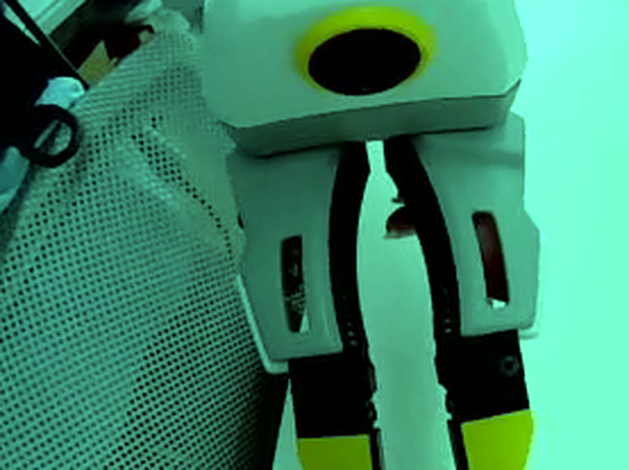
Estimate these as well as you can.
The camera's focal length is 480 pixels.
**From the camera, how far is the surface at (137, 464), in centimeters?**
20.8 centimetres

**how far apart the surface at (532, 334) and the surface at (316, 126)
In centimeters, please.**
7.9 centimetres

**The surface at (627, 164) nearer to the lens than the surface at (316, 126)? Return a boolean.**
false

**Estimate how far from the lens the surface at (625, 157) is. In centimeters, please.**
29.9 centimetres

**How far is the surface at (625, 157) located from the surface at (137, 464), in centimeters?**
37.0 centimetres

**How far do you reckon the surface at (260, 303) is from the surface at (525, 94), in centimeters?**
32.2 centimetres

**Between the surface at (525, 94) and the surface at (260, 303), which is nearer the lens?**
the surface at (260, 303)

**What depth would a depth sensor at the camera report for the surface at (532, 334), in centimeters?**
11.9 centimetres

